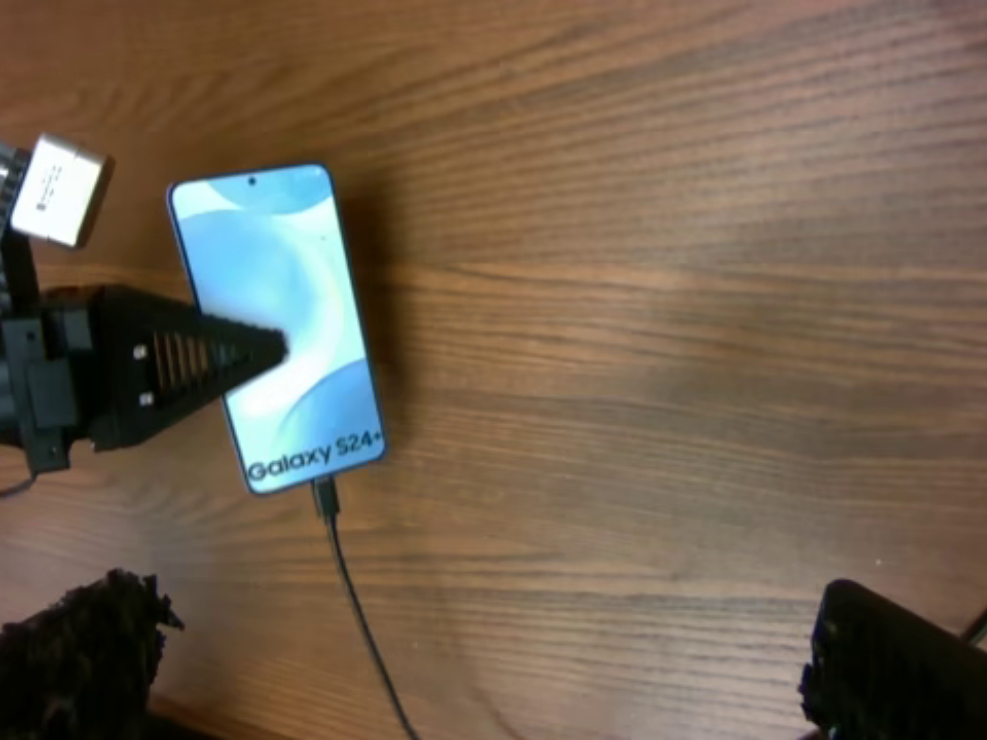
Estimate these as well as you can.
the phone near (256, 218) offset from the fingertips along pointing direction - 9.5 inches
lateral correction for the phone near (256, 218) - left
